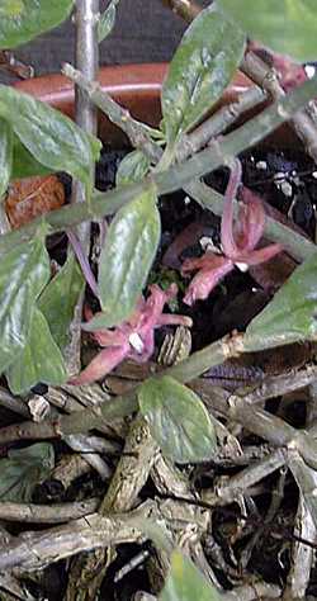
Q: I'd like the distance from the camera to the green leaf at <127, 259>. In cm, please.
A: ~60.1 centimeters.
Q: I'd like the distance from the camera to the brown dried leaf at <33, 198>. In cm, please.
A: ~93.9 centimeters.
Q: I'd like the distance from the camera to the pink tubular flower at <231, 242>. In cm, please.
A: ~68.0 centimeters.
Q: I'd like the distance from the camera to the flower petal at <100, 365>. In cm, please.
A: ~71.3 centimeters.
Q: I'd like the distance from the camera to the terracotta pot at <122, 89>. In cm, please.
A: ~91.4 centimeters.
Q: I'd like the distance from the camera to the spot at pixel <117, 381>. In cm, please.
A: ~83.3 centimeters.
